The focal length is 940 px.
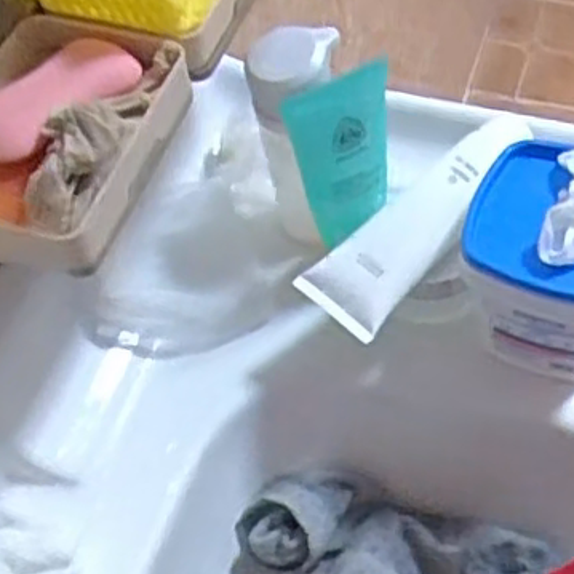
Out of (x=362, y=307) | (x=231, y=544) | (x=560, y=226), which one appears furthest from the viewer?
(x=231, y=544)

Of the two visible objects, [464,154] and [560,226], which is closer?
[560,226]

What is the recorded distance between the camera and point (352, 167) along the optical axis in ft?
1.604

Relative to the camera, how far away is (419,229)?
491mm

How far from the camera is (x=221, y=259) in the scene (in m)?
0.569

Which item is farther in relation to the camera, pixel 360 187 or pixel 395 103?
pixel 395 103

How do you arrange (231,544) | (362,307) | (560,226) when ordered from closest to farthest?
(560,226)
(362,307)
(231,544)

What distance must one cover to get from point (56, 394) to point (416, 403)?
0.195 meters

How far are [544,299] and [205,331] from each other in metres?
0.206

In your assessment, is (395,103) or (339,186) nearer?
(339,186)

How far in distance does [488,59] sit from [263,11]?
804mm

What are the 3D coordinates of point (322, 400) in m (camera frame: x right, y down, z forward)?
(0.021, 0.066, 0.546)

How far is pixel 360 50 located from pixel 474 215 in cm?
59.9

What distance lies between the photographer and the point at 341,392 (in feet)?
1.771

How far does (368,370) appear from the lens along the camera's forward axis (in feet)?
1.749

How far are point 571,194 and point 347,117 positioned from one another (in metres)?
0.116

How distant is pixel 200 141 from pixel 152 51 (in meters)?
0.150

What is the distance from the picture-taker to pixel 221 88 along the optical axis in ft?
2.004

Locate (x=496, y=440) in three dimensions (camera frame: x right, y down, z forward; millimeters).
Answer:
(119, 88, 526)

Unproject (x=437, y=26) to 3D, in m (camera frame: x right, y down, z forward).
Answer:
(0.207, -0.357, 1.294)

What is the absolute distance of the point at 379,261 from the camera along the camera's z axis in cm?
48.5

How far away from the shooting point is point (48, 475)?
50.7 centimetres

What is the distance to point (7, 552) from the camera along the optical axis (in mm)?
466
